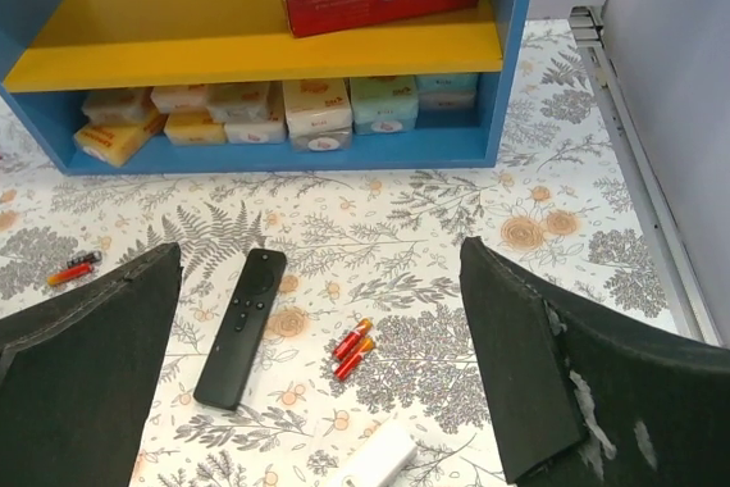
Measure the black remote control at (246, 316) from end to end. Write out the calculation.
Real size ≈ 14.8 cm
Edges: (213, 405), (271, 251)
Size in pixels = √((271 - 213)² + (405 - 251)²) = 165 px
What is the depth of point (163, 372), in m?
0.442
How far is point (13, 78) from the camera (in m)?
0.505
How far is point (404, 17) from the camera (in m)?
0.487
